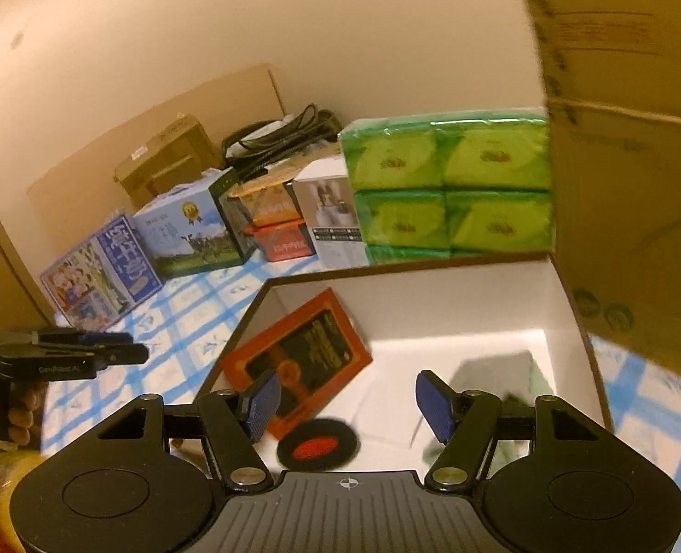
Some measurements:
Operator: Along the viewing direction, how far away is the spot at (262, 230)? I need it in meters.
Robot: Around 0.688 metres
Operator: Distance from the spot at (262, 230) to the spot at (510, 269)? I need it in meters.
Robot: Around 0.498 metres
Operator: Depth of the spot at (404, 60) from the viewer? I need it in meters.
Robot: Around 0.943 metres
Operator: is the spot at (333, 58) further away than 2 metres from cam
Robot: Nope
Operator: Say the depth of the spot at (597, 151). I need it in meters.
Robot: Around 0.227 metres
